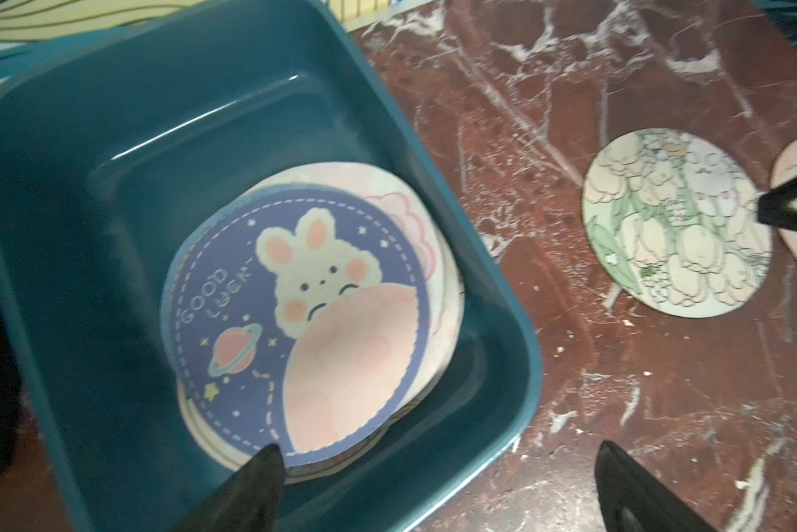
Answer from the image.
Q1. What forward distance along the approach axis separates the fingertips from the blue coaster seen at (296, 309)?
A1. 12.4 cm.

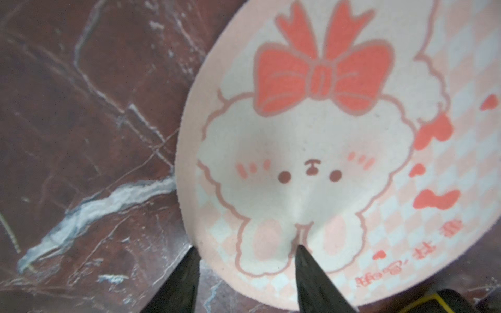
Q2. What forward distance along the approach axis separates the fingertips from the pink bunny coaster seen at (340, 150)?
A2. 0.9 cm.

